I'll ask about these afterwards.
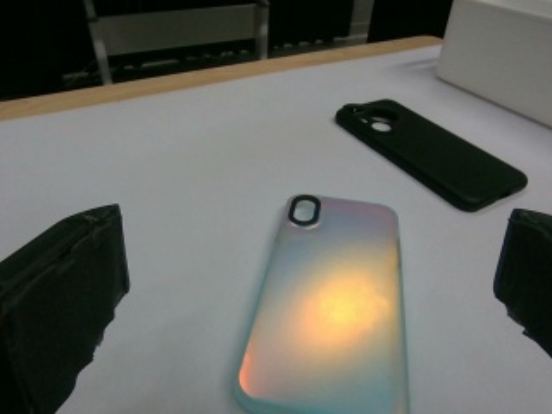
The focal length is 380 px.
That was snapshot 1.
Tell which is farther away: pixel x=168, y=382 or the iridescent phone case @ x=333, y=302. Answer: iridescent phone case @ x=333, y=302
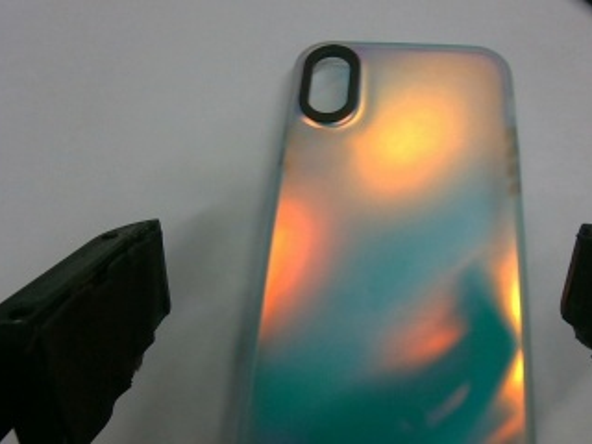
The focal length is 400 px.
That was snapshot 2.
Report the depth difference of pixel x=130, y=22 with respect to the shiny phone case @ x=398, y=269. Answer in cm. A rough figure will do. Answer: 5
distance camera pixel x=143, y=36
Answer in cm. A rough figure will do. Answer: 16
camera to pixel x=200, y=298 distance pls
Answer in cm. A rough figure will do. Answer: 13
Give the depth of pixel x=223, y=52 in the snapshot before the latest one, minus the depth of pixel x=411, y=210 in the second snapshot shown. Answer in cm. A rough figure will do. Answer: 209
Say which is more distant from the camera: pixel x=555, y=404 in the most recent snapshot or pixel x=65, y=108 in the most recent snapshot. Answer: pixel x=65, y=108 in the most recent snapshot
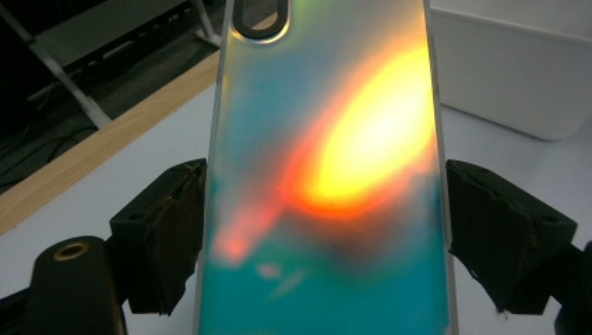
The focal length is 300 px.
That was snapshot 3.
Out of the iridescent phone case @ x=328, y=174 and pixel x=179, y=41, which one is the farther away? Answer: pixel x=179, y=41
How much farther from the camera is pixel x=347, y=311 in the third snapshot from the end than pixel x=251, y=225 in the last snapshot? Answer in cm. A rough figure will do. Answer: 11
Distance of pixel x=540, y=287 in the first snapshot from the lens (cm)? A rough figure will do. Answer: 8
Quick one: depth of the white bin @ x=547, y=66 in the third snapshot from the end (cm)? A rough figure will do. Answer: 36
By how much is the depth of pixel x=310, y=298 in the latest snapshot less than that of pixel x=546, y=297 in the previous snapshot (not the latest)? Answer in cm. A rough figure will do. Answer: 4
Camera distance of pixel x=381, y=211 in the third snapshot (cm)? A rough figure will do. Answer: 8
